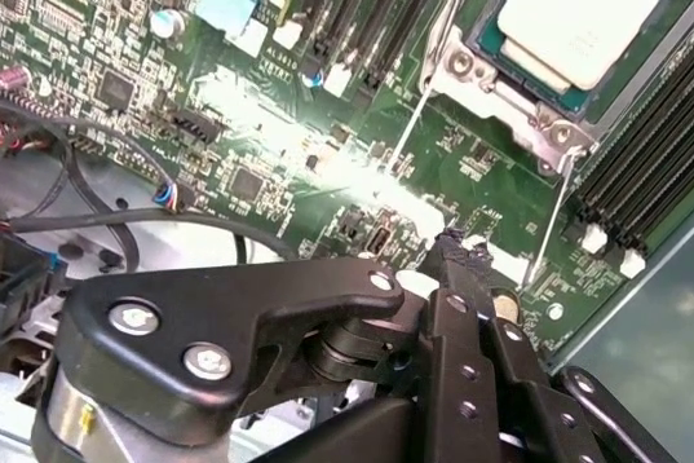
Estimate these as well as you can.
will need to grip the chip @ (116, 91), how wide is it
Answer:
12 millimeters
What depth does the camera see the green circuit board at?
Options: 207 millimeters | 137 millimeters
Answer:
207 millimeters
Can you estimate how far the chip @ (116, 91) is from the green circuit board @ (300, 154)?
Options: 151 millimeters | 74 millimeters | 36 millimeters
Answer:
74 millimeters
